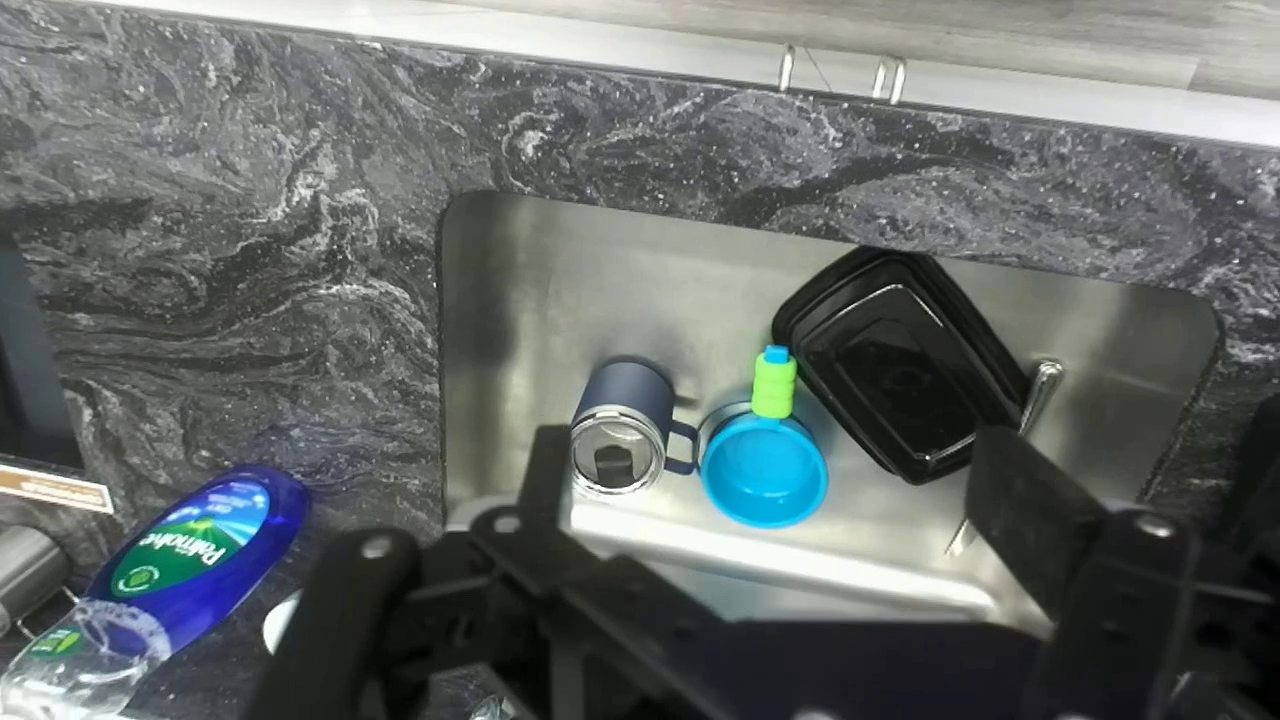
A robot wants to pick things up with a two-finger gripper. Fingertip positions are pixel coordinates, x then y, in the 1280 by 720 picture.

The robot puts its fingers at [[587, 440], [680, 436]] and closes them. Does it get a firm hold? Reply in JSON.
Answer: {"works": true}

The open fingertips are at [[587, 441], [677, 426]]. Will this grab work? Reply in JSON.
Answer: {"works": true}

